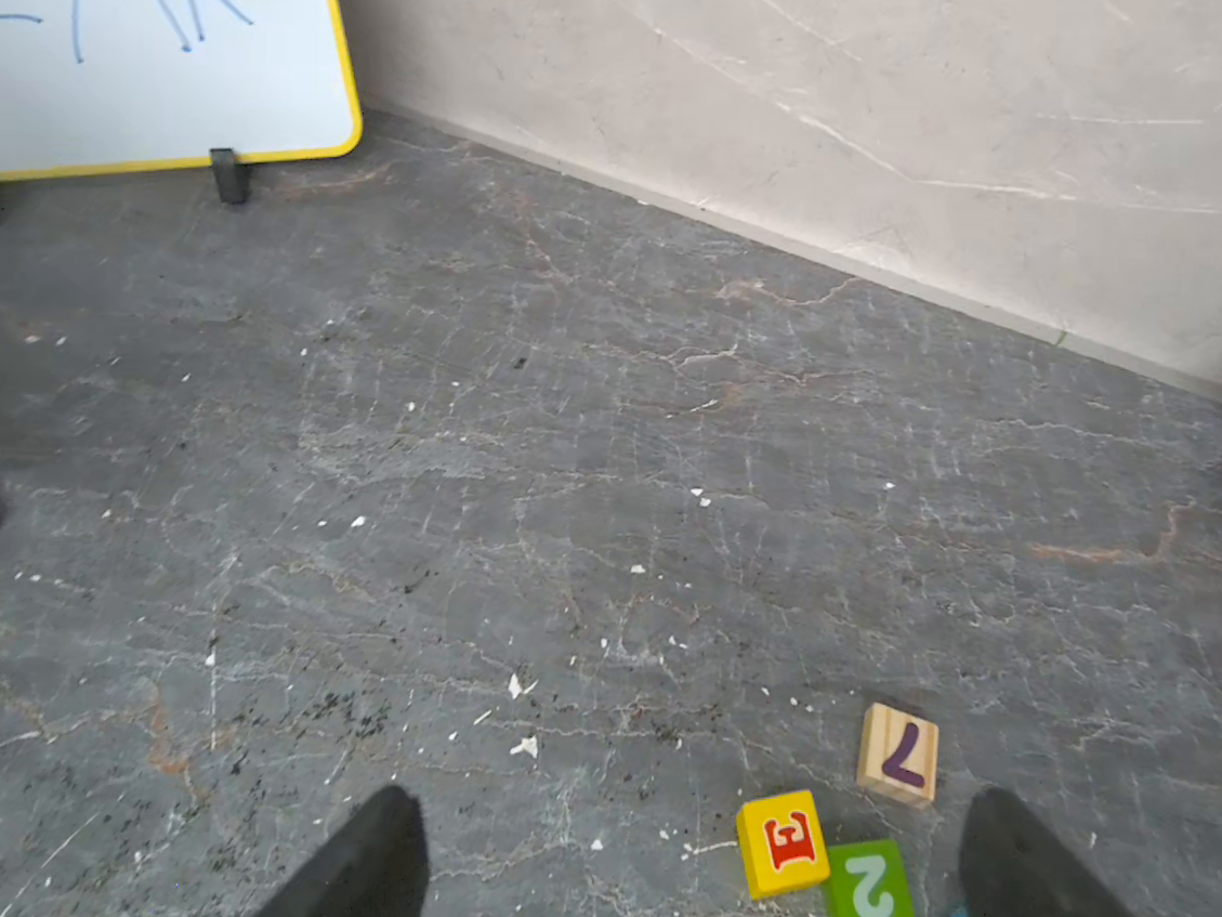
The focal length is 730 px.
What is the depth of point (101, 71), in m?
0.432
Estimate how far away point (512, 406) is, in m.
0.409
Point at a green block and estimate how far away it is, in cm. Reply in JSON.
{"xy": [870, 909], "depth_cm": 27.4}
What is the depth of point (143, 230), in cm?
45.1
